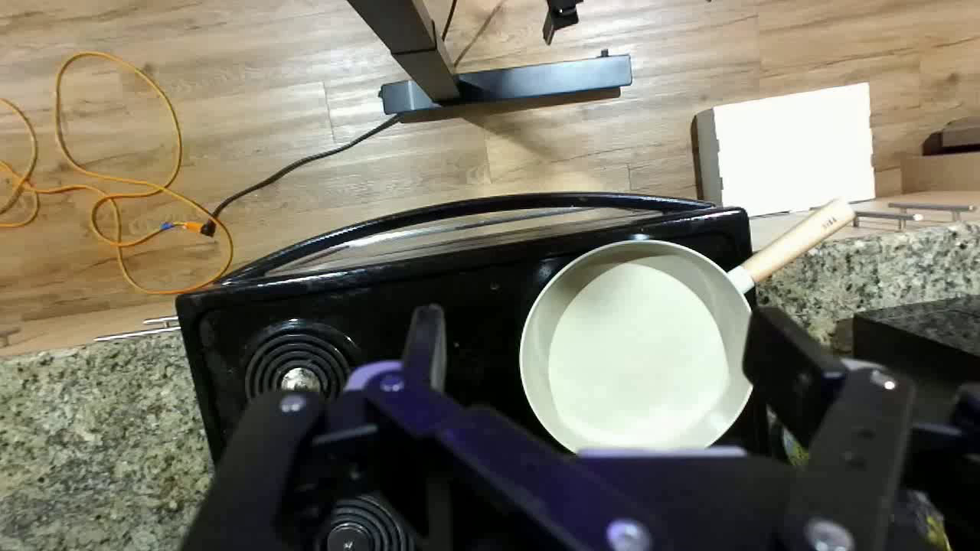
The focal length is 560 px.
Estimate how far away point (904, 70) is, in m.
1.528
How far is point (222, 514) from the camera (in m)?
0.081
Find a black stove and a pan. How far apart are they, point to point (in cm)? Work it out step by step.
Black stove: pixel (304, 316), depth ~ 74.0 cm
Pan: pixel (634, 381), depth ~ 72.8 cm
Difference in the image plane ~ 44.0 cm
Depth difference = 74.0 - 72.8 = 1.2 cm
Total distance = sqrt(difference in the image plane**2 + depth difference**2) = sqrt(44.0**2 + 1.2**2) = 44.0 cm
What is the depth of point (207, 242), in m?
1.628
